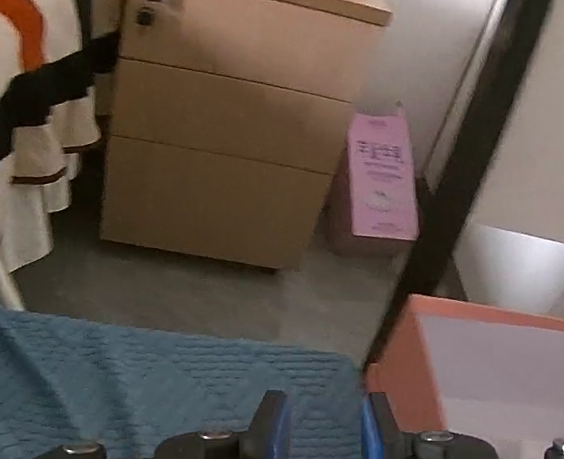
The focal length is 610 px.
deeper object, pixel (343, 240) vs pixel (185, 338) - Pixel (343, 240).
depth of pixel (261, 387) - 52cm.
front-most of pixel (379, 380), pixel (512, 45) - Pixel (512, 45).
